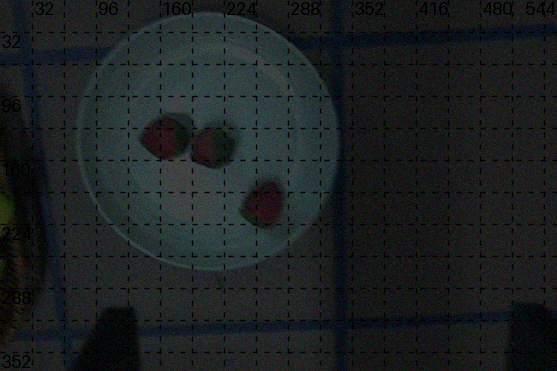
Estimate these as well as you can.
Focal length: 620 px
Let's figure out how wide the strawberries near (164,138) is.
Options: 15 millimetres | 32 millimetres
32 millimetres
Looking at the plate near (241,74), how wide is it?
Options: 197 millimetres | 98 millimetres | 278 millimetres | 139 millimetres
197 millimetres
